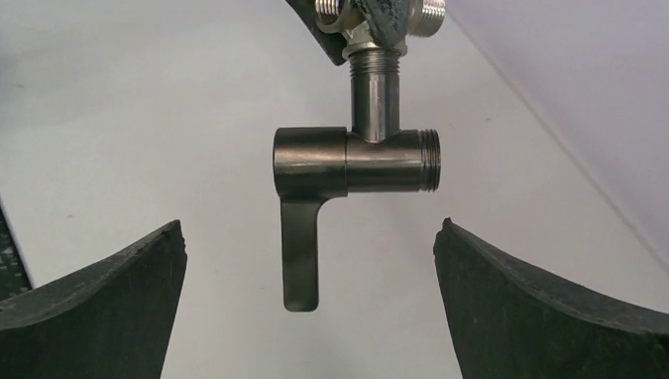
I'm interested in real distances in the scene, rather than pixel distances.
The direct distance between the point at (20, 115) and the point at (318, 165) works out to 379 mm.
The point at (318, 165) has a depth from the camera of 159 mm.
The distance from the camera to the point at (591, 271) is 574 mm.
The point at (591, 271) and the point at (225, 192) are 481 mm apart.
The point at (220, 37) sits 528 mm from the camera.
